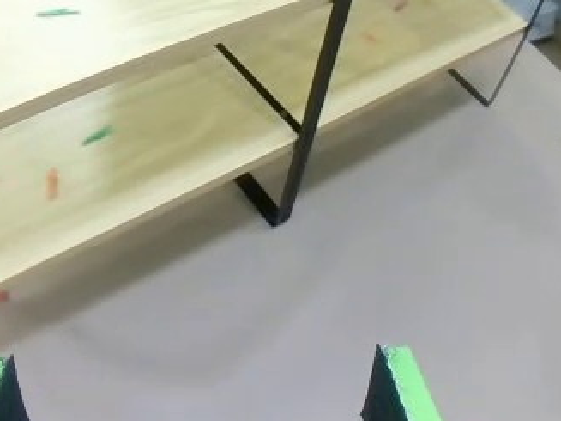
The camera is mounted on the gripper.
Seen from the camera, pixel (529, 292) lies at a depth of 0.746 meters.
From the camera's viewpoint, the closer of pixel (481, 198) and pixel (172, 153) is pixel (172, 153).
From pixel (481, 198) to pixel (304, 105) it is 0.321 meters.
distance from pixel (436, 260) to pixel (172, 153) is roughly 0.360 meters
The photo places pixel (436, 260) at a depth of 0.748 meters.
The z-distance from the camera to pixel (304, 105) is 0.628 meters.
